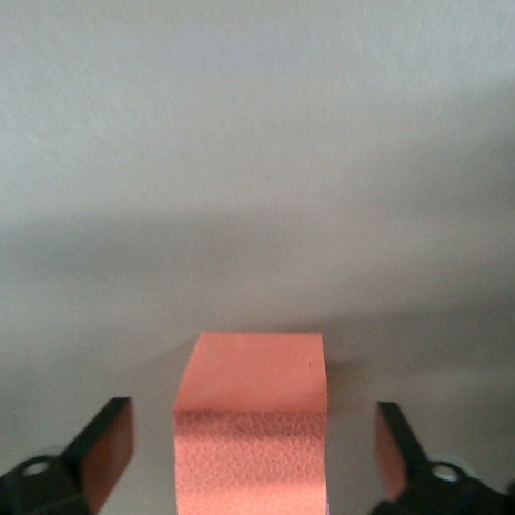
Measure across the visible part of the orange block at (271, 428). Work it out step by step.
Physical size: about 5.3 cm
Edge pixels: (174, 428), (325, 428)
Size in pixels = 325 - 174 = 151 px
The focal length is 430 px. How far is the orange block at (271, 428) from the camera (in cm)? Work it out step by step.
Distance = focal length * physical size / size in pixels = 430 * 5.3 / 151 = 15.1 cm
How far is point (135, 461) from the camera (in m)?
0.233
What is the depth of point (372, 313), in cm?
20.3
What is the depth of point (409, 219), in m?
0.190
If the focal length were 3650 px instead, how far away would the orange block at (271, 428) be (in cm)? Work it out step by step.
Distance = focal length * physical size / size in pixels = 3650 * 5.3 / 151 = 128.1 cm
